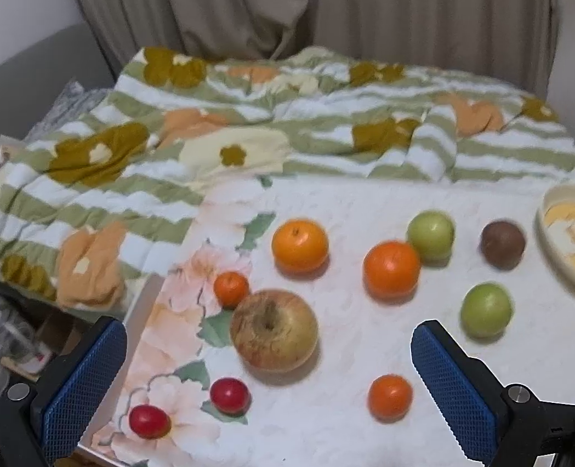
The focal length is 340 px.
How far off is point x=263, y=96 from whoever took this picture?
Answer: Its depth is about 98.6 centimetres.
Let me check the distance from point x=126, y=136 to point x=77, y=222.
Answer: I'd say 32.0 centimetres.
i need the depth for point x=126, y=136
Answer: Around 90.2 centimetres.
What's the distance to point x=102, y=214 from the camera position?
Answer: Close to 74.6 centimetres.
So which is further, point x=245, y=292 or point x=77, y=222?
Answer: Point x=77, y=222 is the more distant one.
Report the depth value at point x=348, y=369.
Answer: Depth: 28.0 centimetres.
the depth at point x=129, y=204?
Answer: Somewhere near 75.7 centimetres.
